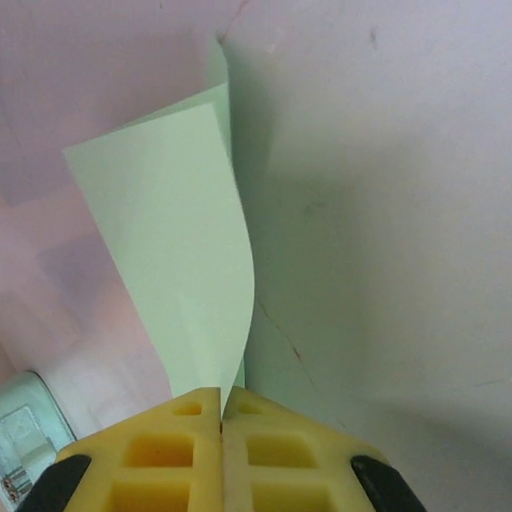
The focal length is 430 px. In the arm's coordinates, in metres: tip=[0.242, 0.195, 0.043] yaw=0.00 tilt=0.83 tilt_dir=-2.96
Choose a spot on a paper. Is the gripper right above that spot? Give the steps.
Paper: at (156, 178)
Spot straight below the gripper: (313, 338)
Gap right in the picture: about -0.065 m
Gap up in the picture: about 0.025 m
Picture right, in the arm's axes = (cos(yaw), sin(yaw)) = (cos(0.00), sin(0.00)) = (1.000, 0.000)
Picture up, in the arm's axes = (-sin(yaw), cos(yaw)) = (0.000, 1.000)
Move = gap right * picture right + gap up * picture up = -0.065 * (1.000, 0.000) + 0.025 * (0.000, 1.000) = (-0.065, 0.025) m
New position = tip + move = (0.242, 0.195) + (-0.065, 0.025) = (0.177, 0.220) m
Distance to move = sqrt((-0.065)^2 + 0.025^2) = 0.070 m
Lined up (within 0.02 m)? 0.070 >= 0.02, so no
